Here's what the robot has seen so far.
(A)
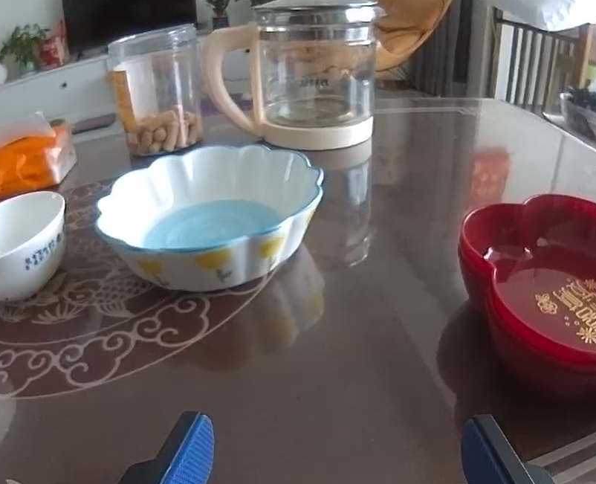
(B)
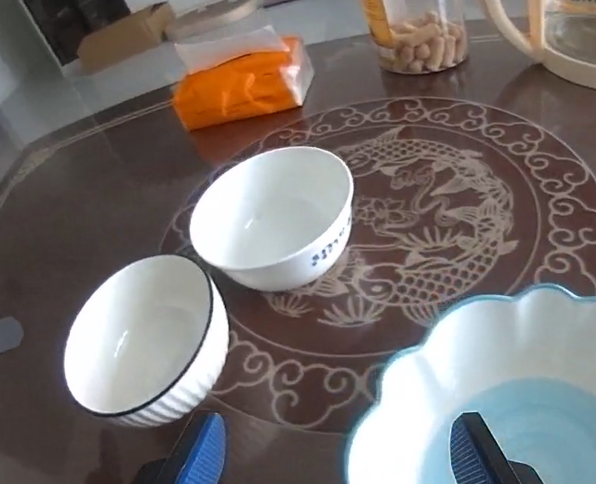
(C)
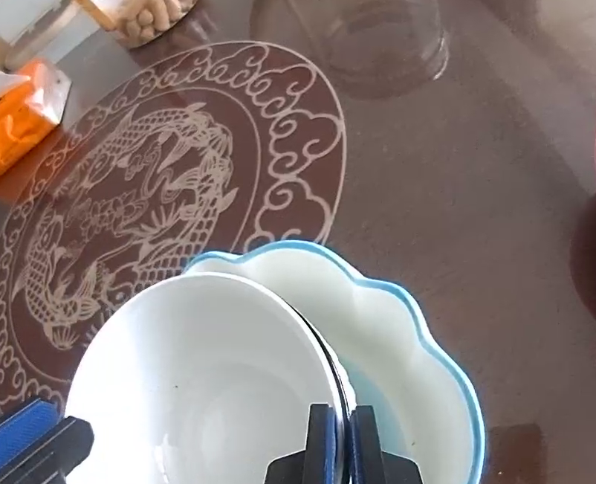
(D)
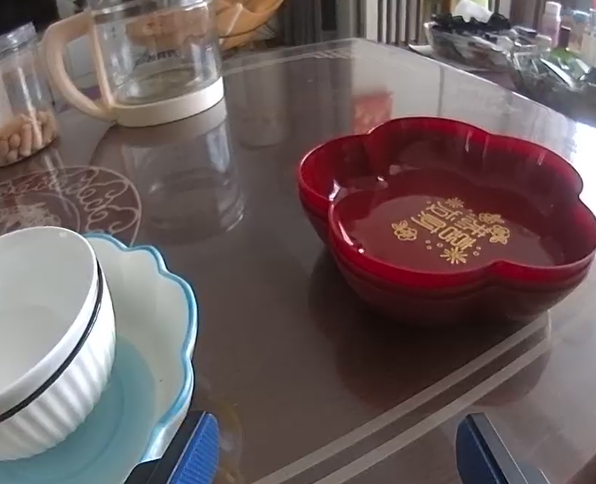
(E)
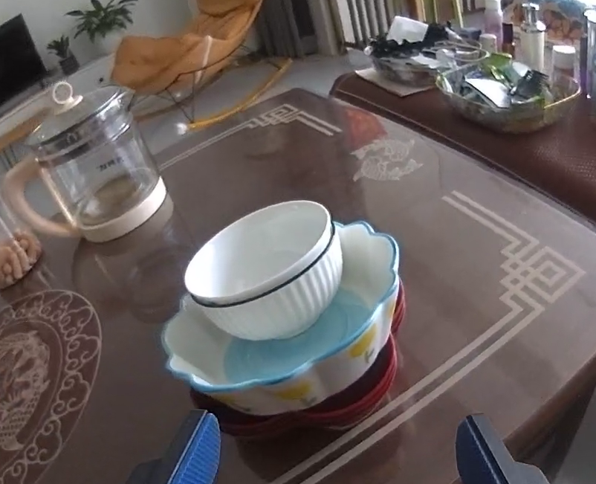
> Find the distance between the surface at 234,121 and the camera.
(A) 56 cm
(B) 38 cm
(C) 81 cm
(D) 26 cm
(C)
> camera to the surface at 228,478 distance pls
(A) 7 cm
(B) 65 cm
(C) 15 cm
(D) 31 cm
(D)
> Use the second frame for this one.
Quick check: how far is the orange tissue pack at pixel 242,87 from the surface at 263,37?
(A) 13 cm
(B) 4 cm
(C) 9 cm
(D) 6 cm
(D)
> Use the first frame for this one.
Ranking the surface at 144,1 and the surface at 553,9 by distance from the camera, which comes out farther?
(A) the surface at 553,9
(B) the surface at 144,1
(B)
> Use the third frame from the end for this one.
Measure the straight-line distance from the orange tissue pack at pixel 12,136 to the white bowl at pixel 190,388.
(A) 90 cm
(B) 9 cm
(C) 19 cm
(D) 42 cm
(D)
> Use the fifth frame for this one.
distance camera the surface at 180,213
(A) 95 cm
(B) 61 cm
(B)
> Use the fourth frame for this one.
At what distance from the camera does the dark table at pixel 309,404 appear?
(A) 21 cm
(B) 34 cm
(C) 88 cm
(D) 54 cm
(A)
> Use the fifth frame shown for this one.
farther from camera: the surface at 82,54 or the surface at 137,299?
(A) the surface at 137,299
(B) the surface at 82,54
(B)
